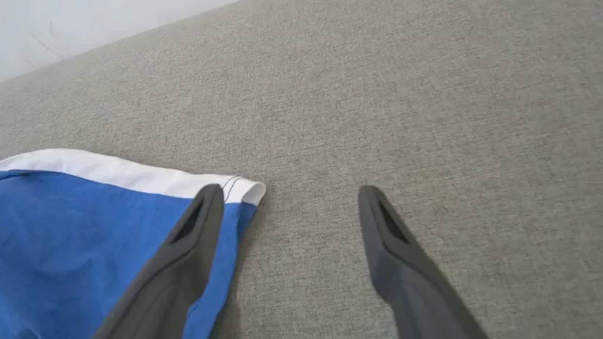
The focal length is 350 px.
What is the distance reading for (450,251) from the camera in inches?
6.68

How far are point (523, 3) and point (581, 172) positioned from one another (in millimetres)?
146

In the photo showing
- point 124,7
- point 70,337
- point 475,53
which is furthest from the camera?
point 124,7

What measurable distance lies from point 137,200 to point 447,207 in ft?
0.572

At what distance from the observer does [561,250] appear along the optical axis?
0.519 ft

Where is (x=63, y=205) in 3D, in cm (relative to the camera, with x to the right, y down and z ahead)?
(-14.7, 2.2, 21.5)

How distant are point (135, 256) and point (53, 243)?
54mm

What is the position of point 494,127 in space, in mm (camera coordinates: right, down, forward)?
(107, -23, 197)

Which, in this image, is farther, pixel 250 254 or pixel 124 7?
pixel 124 7

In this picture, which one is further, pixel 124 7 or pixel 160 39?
pixel 124 7

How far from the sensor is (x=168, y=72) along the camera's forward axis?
0.321m

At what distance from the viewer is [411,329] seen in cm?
7.5

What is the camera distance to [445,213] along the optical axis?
7.05 inches

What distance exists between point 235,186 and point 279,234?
0.125ft

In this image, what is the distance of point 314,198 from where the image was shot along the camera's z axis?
20.1cm

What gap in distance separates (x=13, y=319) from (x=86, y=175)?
0.092m

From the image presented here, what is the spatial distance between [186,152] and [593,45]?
270 mm

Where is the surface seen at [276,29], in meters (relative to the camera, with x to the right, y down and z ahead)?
(-0.023, -0.129, 0.317)

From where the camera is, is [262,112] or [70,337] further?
[262,112]

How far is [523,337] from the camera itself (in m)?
0.147

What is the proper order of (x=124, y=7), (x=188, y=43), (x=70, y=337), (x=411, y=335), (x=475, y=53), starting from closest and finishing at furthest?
(x=411, y=335)
(x=70, y=337)
(x=475, y=53)
(x=188, y=43)
(x=124, y=7)

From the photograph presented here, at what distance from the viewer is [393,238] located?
0.300ft

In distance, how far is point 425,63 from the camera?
0.237 m
